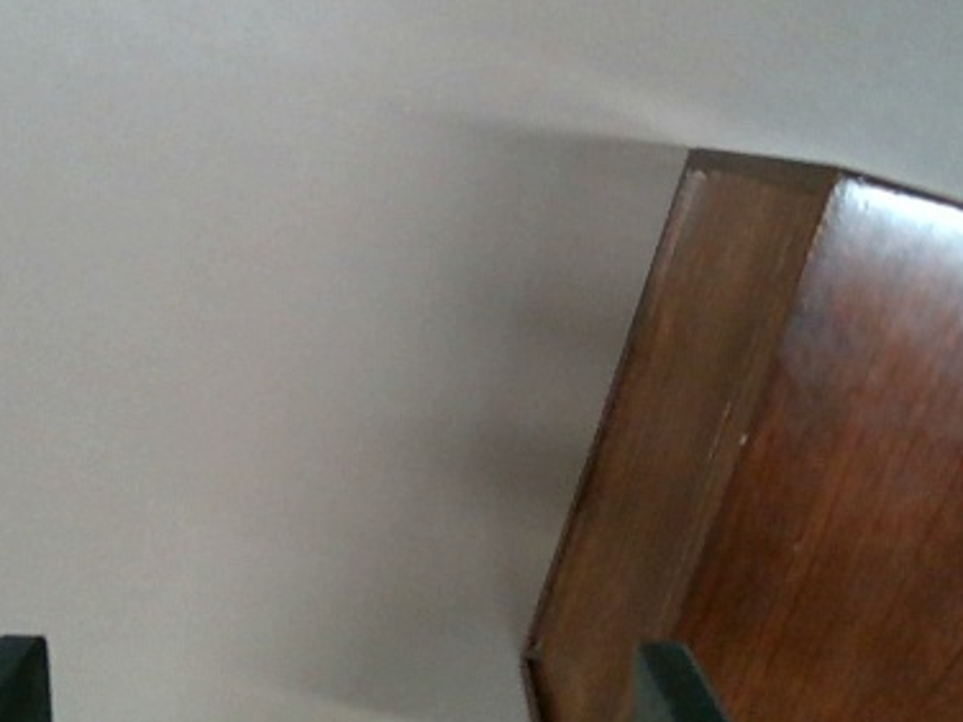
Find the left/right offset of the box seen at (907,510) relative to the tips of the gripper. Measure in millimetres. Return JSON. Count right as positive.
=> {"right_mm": 218}
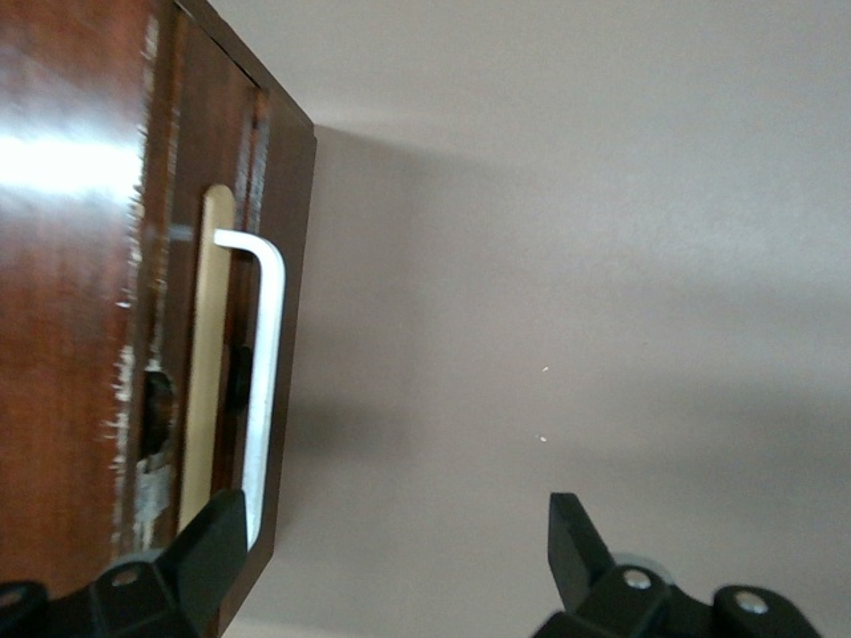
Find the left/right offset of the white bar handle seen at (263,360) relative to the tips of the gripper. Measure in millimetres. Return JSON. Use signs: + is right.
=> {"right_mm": -69}
